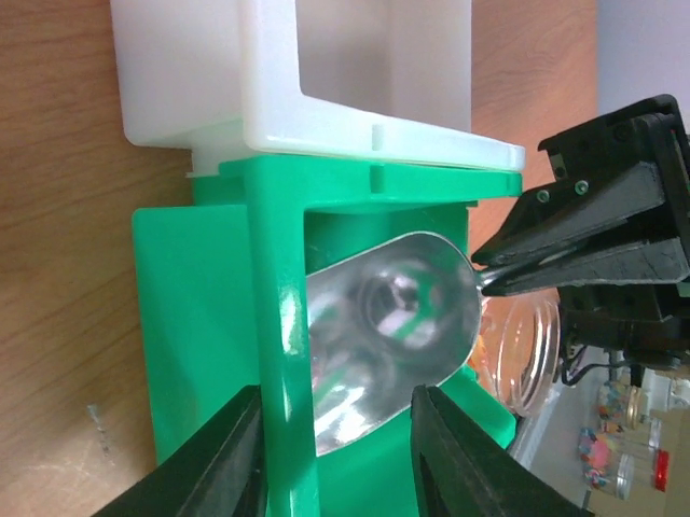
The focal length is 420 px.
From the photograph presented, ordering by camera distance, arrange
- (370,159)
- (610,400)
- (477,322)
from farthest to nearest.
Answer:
(610,400)
(477,322)
(370,159)

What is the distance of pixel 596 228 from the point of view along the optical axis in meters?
0.172

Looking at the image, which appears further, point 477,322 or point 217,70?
point 477,322

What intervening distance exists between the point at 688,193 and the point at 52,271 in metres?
0.229

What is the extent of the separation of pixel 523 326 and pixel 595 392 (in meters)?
0.691

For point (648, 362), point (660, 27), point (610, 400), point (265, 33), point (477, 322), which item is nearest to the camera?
point (265, 33)

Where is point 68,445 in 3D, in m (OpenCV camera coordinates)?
(-0.082, 0.056, 0.126)

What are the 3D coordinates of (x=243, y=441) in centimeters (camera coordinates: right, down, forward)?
(-1.7, 3.0, 7.1)

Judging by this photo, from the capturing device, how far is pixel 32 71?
11.2 centimetres

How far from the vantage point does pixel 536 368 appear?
0.939 ft

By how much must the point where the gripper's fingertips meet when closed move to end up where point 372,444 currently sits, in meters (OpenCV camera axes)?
(0.013, 0.044, 0.084)

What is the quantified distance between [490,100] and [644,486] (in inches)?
29.88

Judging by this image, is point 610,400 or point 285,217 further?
point 610,400

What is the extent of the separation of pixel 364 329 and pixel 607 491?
887mm

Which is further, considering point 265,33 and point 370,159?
point 370,159

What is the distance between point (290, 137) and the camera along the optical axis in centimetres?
7.9

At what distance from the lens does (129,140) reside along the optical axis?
0.129 meters

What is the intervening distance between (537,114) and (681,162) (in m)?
0.293

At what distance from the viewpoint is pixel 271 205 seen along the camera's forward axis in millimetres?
78

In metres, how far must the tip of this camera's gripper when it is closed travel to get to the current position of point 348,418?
0.045

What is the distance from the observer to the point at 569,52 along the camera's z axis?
0.506 metres

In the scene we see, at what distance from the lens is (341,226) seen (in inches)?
8.09

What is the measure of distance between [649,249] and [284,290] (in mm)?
166

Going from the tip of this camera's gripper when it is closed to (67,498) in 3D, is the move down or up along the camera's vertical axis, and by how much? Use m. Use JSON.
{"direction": "down", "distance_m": 0.038}

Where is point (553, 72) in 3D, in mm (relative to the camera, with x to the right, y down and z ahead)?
(236, -209, 463)

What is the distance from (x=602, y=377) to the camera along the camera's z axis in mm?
857

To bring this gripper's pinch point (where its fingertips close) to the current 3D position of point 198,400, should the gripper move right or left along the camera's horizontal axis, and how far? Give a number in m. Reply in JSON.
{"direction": "left", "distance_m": 0.039}
